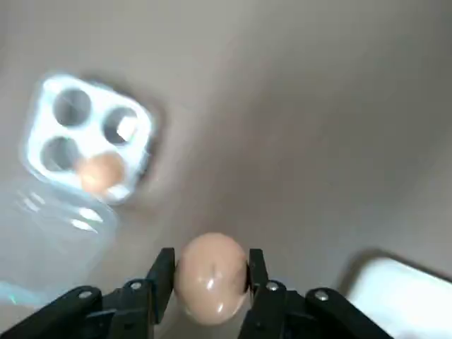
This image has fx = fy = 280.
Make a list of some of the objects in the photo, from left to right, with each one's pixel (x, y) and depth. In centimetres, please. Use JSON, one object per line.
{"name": "clear plastic egg carton", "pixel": [73, 119], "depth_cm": 27.2}
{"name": "white object", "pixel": [407, 301], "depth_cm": 34.3}

